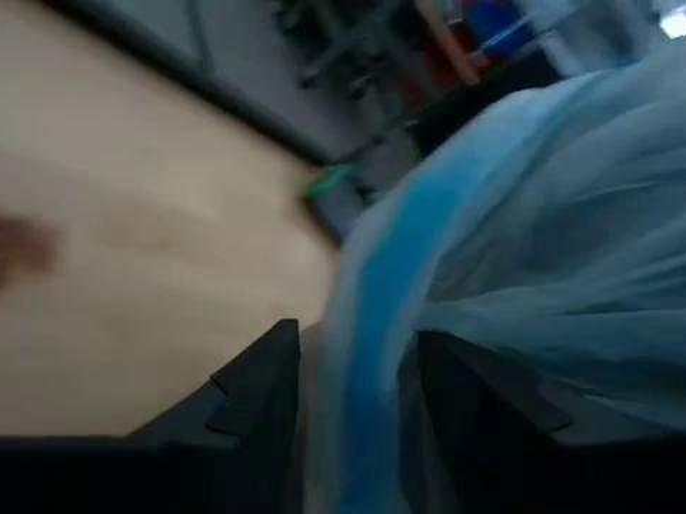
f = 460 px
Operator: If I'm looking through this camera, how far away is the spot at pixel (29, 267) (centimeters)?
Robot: It's 20.5 cm away.
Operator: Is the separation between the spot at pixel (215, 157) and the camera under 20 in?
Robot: Yep.
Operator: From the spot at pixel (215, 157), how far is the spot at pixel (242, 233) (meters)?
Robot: Just about 0.071 m.
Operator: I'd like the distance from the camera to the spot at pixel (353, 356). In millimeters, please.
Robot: The camera is 106 mm from the spot at pixel (353, 356).
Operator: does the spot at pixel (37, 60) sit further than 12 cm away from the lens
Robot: Yep.
